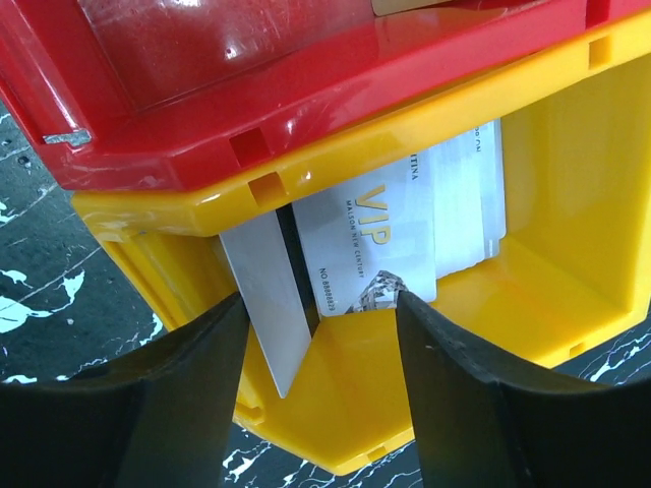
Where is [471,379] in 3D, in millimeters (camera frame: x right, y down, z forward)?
(27, 25, 75)

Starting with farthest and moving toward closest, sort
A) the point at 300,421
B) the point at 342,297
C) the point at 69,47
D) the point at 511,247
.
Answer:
1. the point at 511,247
2. the point at 342,297
3. the point at 300,421
4. the point at 69,47

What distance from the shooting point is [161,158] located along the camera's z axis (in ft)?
0.27

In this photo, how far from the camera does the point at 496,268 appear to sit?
0.20 metres

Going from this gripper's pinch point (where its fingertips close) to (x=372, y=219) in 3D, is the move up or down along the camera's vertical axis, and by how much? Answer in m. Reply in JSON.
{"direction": "up", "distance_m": 0.031}

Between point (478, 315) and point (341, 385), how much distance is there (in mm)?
68

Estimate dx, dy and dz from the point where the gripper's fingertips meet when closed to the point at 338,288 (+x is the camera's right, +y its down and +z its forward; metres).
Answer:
(0.007, -0.002, 0.027)

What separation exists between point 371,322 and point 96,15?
0.15m

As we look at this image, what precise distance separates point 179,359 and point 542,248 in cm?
16.9

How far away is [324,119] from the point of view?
3.38 inches

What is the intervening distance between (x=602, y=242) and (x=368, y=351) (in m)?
0.10

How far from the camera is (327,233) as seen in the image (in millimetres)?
161

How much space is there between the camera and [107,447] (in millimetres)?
57

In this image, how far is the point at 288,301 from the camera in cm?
15.9

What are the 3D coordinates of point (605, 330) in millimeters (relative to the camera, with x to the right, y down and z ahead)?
(111, 33, 156)

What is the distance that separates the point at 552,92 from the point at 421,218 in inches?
2.86

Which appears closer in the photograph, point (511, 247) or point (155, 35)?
point (155, 35)

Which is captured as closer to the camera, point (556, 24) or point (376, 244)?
point (556, 24)

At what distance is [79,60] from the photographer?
108mm

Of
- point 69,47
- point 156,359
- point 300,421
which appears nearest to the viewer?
point 156,359

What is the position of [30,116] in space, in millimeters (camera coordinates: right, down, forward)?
(-77, -34, 102)

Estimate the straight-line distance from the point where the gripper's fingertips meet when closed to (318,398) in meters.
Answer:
0.04

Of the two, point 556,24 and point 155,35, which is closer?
point 556,24

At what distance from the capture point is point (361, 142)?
3.49 inches

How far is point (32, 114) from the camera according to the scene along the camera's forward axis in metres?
0.10

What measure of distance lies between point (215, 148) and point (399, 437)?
0.12 metres

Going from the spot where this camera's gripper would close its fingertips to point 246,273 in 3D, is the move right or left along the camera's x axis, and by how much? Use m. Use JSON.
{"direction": "left", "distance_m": 0.025}
